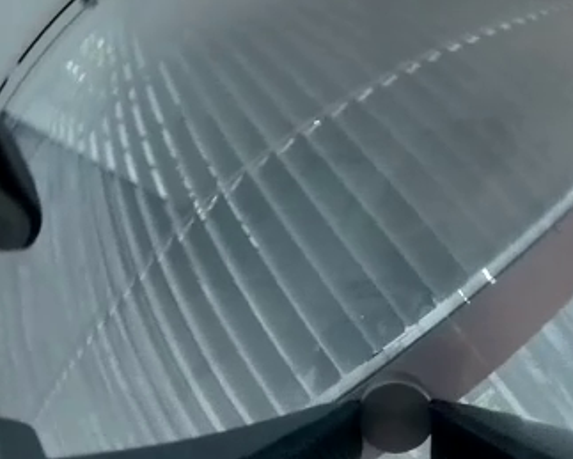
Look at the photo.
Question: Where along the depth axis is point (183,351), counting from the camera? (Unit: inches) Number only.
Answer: 7.2

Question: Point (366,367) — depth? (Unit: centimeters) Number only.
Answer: 12.8

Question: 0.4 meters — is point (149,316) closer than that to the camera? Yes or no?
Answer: yes

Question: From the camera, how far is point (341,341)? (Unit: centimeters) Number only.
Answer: 13.9

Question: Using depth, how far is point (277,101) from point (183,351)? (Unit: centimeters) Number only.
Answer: 19.5

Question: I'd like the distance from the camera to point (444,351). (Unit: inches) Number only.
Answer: 3.6

